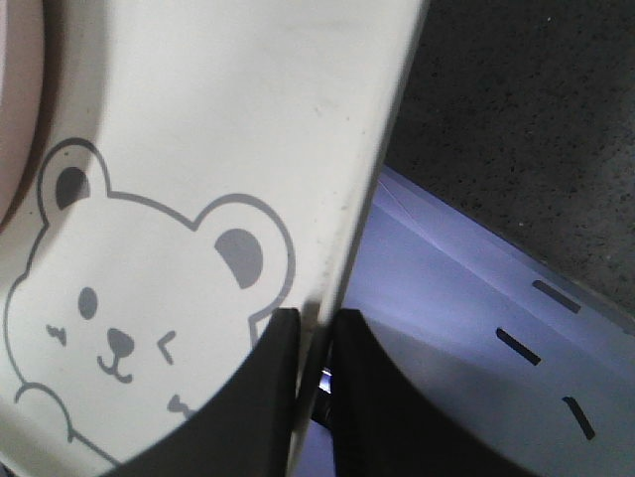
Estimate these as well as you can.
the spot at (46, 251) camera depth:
0.163 m.
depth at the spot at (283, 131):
0.126 m.
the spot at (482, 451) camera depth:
0.064 m.
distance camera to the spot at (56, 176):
0.159 m.
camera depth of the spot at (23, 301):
0.169 m.
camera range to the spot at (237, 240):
0.132 m.
